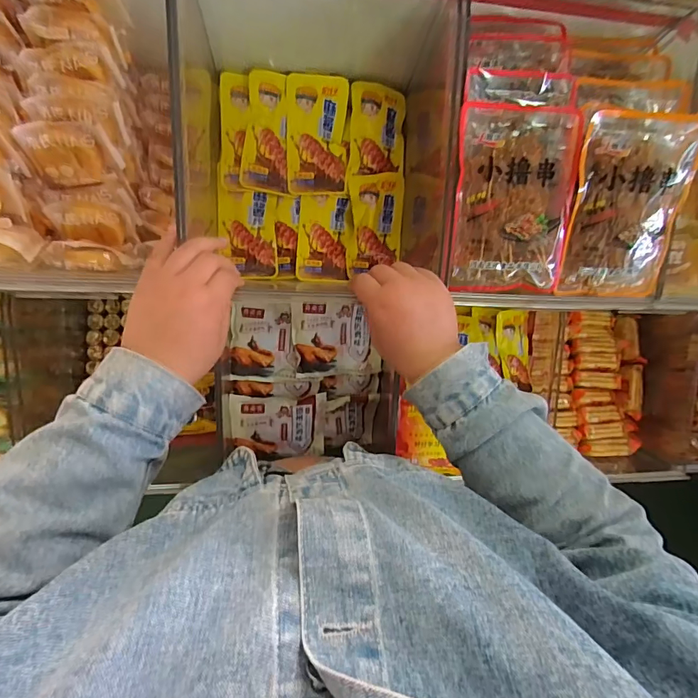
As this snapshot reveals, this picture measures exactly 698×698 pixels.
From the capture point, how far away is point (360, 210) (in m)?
0.527

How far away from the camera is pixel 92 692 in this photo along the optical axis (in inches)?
6.88

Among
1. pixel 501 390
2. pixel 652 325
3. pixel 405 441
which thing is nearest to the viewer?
pixel 501 390

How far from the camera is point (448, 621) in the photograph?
21.1 centimetres

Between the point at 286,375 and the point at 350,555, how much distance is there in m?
0.431

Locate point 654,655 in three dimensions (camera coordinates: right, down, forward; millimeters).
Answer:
(161, 161, 220)

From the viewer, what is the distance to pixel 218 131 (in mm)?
508

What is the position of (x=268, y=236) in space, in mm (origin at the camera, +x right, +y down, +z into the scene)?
(-99, -140, 528)

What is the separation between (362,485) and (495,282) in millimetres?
253

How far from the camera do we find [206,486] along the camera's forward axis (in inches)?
13.08

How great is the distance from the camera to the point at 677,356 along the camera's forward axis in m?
0.727

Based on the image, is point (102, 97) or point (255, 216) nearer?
point (102, 97)

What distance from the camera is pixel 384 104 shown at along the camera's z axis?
1.692 ft

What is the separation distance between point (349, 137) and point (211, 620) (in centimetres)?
50.1

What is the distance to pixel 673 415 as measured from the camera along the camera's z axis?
0.735m

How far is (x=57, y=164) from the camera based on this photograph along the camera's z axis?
0.417 meters

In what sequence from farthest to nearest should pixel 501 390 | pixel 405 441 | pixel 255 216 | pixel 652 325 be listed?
pixel 652 325
pixel 405 441
pixel 255 216
pixel 501 390

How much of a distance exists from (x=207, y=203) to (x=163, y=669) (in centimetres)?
45.8

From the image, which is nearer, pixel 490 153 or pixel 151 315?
pixel 151 315

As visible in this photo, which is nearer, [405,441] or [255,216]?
[255,216]

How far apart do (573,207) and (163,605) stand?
1.496 feet

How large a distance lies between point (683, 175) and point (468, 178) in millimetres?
216

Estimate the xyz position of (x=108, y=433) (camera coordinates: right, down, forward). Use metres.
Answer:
(-0.176, 0.061, 0.315)
